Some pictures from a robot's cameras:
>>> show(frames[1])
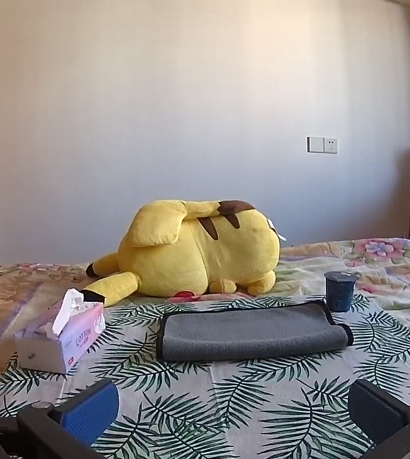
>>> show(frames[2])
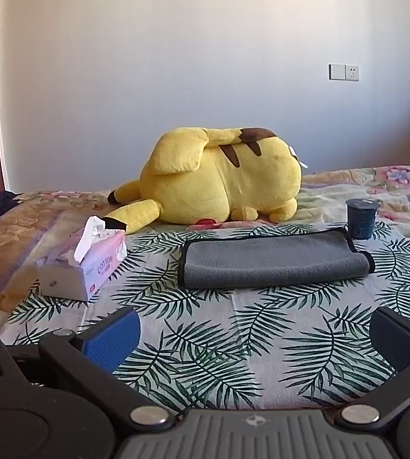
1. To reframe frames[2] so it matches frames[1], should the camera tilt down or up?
up
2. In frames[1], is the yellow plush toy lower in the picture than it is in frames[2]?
yes
